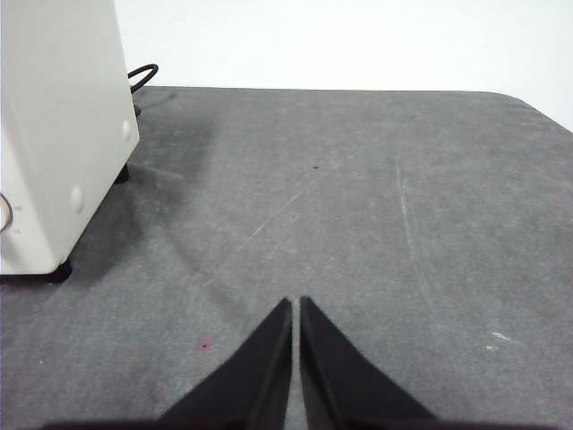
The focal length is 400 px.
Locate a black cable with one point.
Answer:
[154, 69]

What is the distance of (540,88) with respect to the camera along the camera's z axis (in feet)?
2.32

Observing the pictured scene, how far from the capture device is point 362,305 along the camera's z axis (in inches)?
11.12

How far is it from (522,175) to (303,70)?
0.38 metres

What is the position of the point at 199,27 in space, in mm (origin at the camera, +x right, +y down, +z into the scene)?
(-146, -289, 627)

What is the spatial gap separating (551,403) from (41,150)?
12.78 inches

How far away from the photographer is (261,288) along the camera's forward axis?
0.29 m

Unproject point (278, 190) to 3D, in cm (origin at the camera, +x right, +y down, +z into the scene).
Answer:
(-1.5, -2.4, 40.8)

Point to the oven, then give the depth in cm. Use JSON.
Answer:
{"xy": [54, 134], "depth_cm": 24.9}

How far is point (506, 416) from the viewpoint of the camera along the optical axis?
0.22m

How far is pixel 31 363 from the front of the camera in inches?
9.22

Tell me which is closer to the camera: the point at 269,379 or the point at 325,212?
the point at 269,379

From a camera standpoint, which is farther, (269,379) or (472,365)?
(472,365)

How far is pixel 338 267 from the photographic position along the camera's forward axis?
12.38 inches

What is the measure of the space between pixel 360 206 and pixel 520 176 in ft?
0.66

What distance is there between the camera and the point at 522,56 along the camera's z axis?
2.211 ft

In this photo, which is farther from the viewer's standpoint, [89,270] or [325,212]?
[325,212]

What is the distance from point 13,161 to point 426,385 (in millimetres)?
258

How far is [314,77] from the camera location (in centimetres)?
68.1
